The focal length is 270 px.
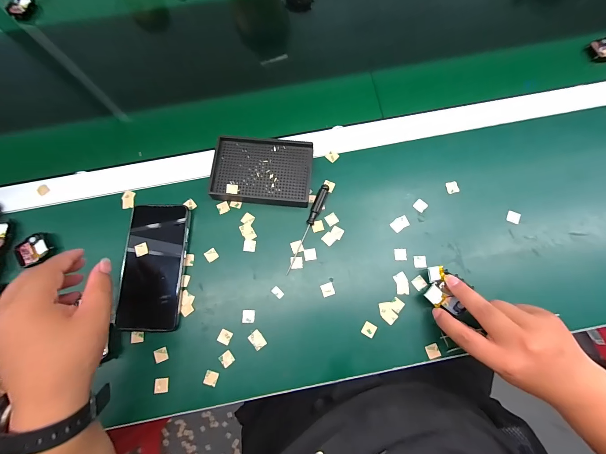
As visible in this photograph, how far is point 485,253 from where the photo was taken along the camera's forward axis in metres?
0.36

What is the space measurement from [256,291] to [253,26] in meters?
0.95

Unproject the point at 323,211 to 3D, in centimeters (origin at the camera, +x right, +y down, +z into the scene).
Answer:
(3.0, -2.3, 38.3)

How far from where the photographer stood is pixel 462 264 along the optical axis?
1.182ft

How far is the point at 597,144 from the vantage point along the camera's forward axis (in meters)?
0.40

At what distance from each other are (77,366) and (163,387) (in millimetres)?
123

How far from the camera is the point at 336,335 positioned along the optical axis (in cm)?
34.3

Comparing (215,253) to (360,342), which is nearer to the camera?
(360,342)

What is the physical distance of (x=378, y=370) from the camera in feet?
1.08

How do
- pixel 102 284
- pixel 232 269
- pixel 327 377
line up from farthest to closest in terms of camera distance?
pixel 232 269 > pixel 327 377 > pixel 102 284

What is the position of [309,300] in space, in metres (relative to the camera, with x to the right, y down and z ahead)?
(0.008, 0.096, 0.354)

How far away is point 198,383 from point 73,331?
15.5cm

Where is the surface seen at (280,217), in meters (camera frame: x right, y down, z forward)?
(-0.031, -0.014, 0.379)

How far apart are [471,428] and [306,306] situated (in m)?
0.22

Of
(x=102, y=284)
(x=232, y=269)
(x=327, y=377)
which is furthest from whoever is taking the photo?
(x=232, y=269)

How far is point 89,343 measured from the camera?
251 millimetres

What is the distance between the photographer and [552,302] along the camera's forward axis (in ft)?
1.14

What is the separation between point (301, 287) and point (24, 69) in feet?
2.56

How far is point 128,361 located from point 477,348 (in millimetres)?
410

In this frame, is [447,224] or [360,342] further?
[447,224]

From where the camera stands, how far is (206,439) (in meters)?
0.94

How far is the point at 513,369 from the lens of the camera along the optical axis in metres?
0.26

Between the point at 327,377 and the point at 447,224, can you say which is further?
the point at 447,224
